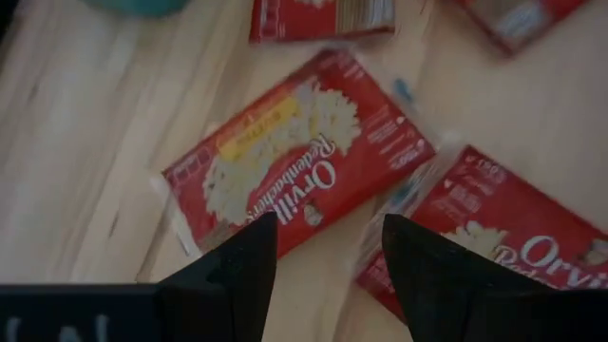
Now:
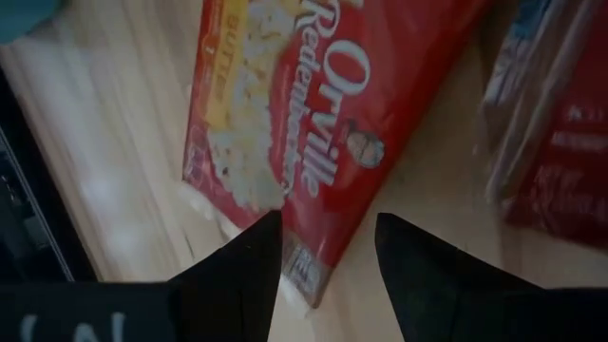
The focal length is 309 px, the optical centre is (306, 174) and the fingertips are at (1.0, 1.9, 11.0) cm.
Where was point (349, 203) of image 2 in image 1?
[288, 240]
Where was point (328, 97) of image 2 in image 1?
[307, 182]
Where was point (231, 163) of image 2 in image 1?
[219, 183]
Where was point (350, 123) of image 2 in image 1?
[311, 199]
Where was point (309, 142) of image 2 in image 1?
[284, 197]
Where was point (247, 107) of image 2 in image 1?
[255, 160]
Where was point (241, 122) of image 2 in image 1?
[246, 164]
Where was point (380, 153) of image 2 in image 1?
[318, 220]
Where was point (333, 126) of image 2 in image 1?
[302, 197]
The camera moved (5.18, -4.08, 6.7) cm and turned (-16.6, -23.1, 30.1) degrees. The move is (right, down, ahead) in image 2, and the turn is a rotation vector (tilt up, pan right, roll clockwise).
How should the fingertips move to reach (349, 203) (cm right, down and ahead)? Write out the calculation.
Match in image 1: (288, 240)
Lens distortion: small
Without the rotation = (288, 240) rotated by (16.6, 23.1, -30.1) degrees = (426, 120)
Disparity in y = 120 - 203 = -83 px
Pixels from centre = 120 - 174 = -54 px
Depth = (focal length · move down - pixels from centre · move ahead) / disparity = (309 · (-4.08) - (-54) · 6.7) / (-83) = (-1260.72 - (-361.8)) / (-83) = -898.92 / (-83) = 10.8 cm
Right of the camera = (x - centre x) · depth / focal length = (349 - 306) · 10.8 / 309 = 1.5 cm
Down from the camera = (y - centre y) · depth / focal length = (203 - 174) · 10.8 / 309 = 1.0 cm
From the fingertips = (right, down, depth) - fingertips = (1.5, 1.0, 10.8) - (1.0, 1.9, 11.0) = (0.5, -0.9, -0.2) cm
Is that point where the fingertips would close? yes
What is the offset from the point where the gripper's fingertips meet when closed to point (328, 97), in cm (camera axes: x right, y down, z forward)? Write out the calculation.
Match in image 1: (307, 182)
Lens distortion: small
Without the rotation = (307, 182) rotated by (16.6, 23.1, -30.1) degrees = (415, 53)
Disparity in x = 415 - 328 = 87 px
Pixels from centre = 415 - 306 = 109 px
Depth = (focal length · move right - pixels from centre · move ahead) / disparity = (309 · 5.18 - 109 · 6.7) / 87 = (1600.62 - 730.3) / 87 = 870.32 / 87 = 10.0 cm
Right of the camera = (x - centre x) · depth / focal length = (328 - 306) · 10.0 / 309 = 0.7 cm
Down from the camera = (y - centre y) · depth / focal length = (97 - 174) · 10.0 / 309 = -2.5 cm
From the fingertips = (right, down, depth) - fingertips = (0.7, -2.5, 10.0) - (1.0, 1.9, 11.0) = (-0.3, -4.4, -1.0) cm
Is that point where the fingertips would close? no
